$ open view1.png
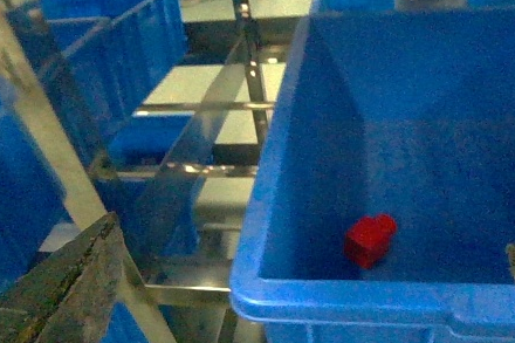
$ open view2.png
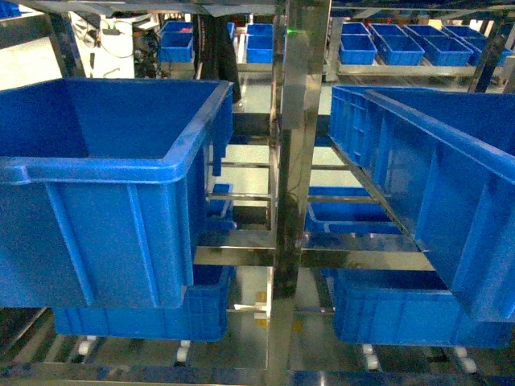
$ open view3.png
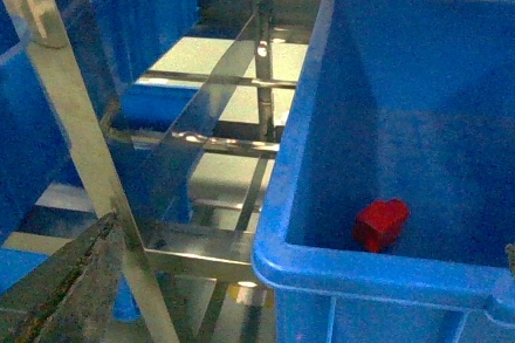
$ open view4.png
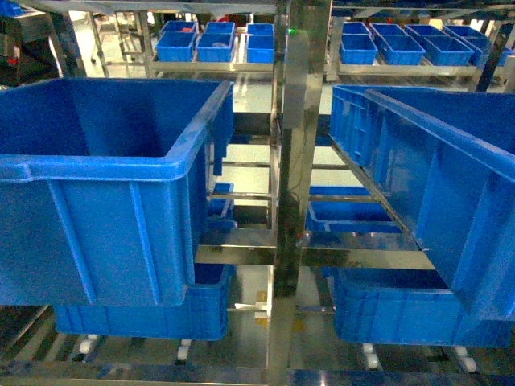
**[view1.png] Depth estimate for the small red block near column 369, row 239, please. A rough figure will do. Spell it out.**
Forty-seven centimetres

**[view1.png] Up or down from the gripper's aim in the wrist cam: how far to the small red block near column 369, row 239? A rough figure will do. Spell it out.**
Twenty-six centimetres down

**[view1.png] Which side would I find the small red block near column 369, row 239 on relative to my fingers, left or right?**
Right

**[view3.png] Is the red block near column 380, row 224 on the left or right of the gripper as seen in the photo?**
Right

